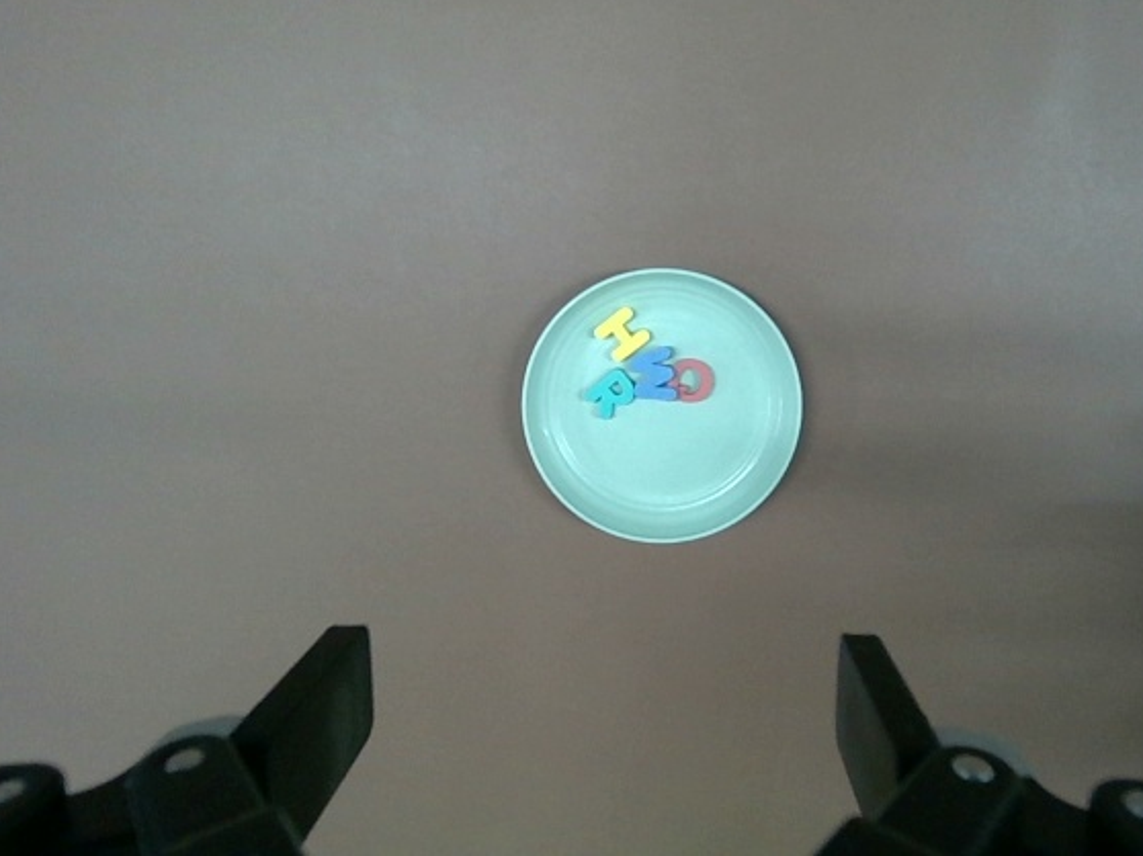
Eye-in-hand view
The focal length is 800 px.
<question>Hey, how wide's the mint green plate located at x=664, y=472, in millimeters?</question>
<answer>200 mm</answer>
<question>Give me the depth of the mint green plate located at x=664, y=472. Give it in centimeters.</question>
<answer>I'd say 59.4 cm.</answer>
